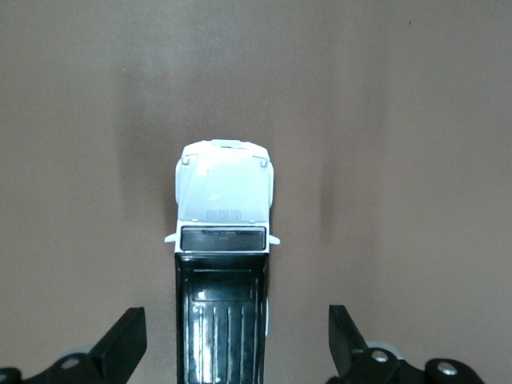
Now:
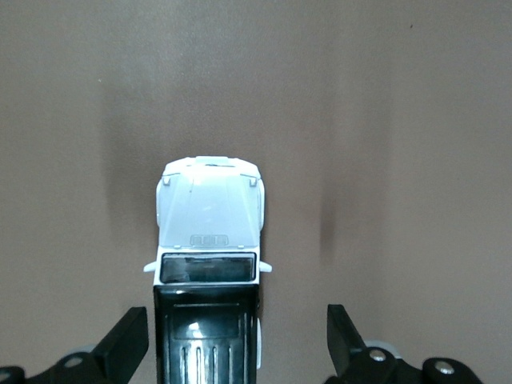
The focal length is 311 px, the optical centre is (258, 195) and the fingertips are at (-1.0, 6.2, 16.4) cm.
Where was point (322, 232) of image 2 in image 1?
[323, 213]
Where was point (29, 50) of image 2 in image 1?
[59, 40]
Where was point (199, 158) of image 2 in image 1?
[214, 141]
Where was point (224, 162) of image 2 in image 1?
[237, 145]
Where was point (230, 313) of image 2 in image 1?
[243, 278]
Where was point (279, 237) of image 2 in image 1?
[285, 216]
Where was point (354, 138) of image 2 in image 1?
[355, 126]
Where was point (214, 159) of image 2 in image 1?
[228, 142]
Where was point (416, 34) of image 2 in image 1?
[414, 30]
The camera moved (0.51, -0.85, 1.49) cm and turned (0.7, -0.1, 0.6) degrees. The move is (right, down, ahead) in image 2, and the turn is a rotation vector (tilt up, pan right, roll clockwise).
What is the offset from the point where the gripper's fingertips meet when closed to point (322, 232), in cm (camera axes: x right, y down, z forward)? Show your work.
Match in image 1: (323, 213)
Lens distortion: small
Without the rotation = (323, 213) rotated by (-0.7, 0.1, -0.6) degrees = (324, 216)
Parallax in y = 216 − 232 = -16 px
Pixels from centre = 216 − 195 = 21 px
Depth = (focal length × move down − pixels from centre × move ahead) ÷ parallax = (311 × (-0.85) − 21 × 1.49) ÷ (-16) = (-264.35 − 31.29) ÷ (-16) = -295.64 ÷ (-16) = 18.5 cm
Right of the camera = (x − centre x) × depth ÷ focal length = (322 − 258) × 18.5 ÷ 311 = 3.8 cm
Down from the camera = (y − centre y) × depth ÷ focal length = (232 − 195) × 18.5 ÷ 311 = 2.2 cm
From the fingertips = (right, down, depth) − fingertips = (3.8, 2.2, 18.5) − (-1.0, 6.2, 16.4) = (4.8, -4.0, 2.1) cm
Between the fingers? no
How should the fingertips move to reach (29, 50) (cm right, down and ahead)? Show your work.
Match in image 1: (59, 40)
Lens distortion: small
Without the rotation = (59, 40) rotated by (-0.7, 0.1, -0.6) degrees = (59, 47)
Parallax in x = 59 − 29 = 30 px
Pixels from centre = 59 − 258 = -199 px
Depth = (focal length × move right − pixels from centre × move ahead) ÷ parallax = (311 × 0.51 − (-199) × 1.49) ÷ 30 = (158.61 − (-296.51)) ÷ 30 = 455.12 ÷ 30 = 15.2 cm
Right of the camera ≈ -11.3 cm
Down from the camera ≈ -7.2 cm
From the fingertips = (right, down, depth) − fingertips = (-11.3, -7.2, 15.2) − (-1.0, 6.2, 16.4) = (-10.3, -13.4, -1.2) cm
Between the fingers? no
